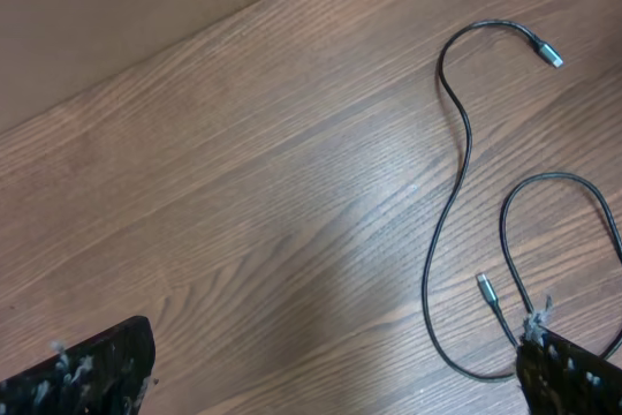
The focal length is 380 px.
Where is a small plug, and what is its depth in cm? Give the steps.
Location: (545, 51)
Opposite edges: (539, 44), (560, 64)
Size in the image = √((560 − 539)² + (64 − 44)²) = 29 px
True size ≈ 3.1 cm
Distance from the camera = focal length × true size ÷ size in the image = 380 × 3.1 ÷ 29 = 40.6 cm
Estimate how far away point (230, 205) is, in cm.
40.5
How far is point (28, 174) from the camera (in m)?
0.42
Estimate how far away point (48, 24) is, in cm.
33.7
